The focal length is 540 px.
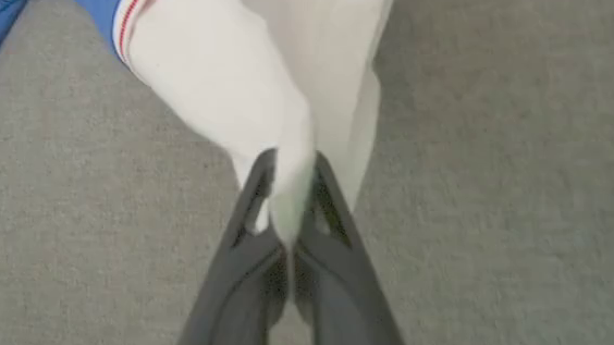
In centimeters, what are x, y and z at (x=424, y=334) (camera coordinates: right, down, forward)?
(3.7, 5.0, 17.2)

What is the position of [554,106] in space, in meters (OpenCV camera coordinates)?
(0.076, -0.021, 0.166)

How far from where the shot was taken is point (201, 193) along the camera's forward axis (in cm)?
22.1

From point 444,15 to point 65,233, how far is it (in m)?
0.196

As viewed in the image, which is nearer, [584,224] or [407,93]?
[584,224]

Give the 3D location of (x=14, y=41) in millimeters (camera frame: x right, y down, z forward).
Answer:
(-180, -81, 322)

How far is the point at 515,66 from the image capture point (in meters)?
0.174

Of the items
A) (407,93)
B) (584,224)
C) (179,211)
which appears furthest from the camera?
(179,211)

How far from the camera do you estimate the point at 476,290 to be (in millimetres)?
167

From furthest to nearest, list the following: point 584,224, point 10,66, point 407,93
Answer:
point 10,66 > point 407,93 > point 584,224

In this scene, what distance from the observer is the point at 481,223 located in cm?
17.0

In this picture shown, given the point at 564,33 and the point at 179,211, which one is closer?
the point at 564,33

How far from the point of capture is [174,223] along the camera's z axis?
0.225 m

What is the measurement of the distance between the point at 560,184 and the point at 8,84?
0.299 meters

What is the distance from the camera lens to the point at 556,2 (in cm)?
17.2

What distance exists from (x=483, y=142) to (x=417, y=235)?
3.7 cm

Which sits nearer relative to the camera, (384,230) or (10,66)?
(384,230)

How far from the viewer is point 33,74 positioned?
0.984ft

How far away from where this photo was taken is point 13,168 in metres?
0.287

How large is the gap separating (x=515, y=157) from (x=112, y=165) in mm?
175

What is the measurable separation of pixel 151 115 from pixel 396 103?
0.379ft

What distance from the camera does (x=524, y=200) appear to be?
165mm
